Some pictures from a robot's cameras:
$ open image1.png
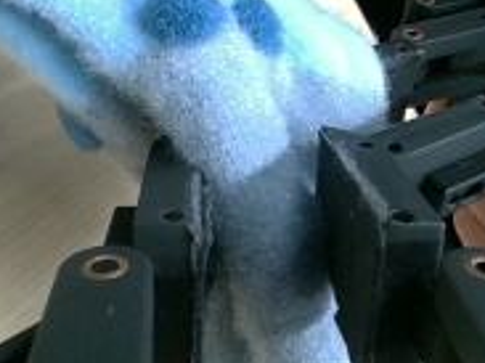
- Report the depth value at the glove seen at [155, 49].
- Looks like 80 mm.
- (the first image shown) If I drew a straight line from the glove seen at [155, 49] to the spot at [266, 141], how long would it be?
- It's about 23 mm.
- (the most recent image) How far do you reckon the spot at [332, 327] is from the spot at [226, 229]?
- Just about 25 mm.
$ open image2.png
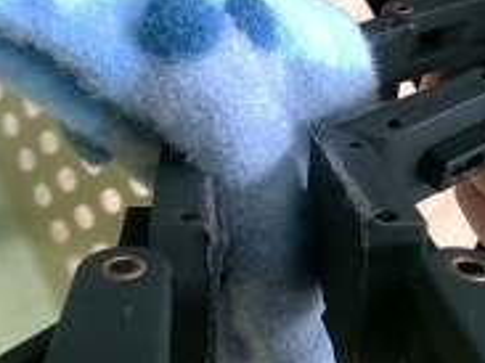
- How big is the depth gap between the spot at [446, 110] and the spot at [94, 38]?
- 39 mm more distance.
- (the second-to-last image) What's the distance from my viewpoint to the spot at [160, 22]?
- 80 mm, roughly.
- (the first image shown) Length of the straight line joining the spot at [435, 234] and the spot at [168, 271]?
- It comes to 32 mm.
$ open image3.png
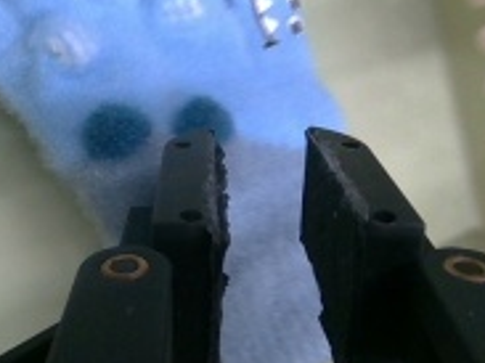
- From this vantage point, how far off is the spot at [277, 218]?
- Somewhere near 119 mm.
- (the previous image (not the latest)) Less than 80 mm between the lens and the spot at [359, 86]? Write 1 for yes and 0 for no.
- 0
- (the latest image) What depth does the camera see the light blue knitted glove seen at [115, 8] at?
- About 124 mm from the camera.
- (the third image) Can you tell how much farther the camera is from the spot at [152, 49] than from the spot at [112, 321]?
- Around 67 mm deeper.
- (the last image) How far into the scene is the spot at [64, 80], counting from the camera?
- Depth: 117 mm.
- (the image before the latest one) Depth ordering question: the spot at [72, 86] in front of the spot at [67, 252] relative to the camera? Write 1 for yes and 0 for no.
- 1
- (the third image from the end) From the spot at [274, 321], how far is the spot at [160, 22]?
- About 48 mm.
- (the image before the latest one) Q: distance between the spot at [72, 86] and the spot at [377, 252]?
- That's roughly 50 mm.
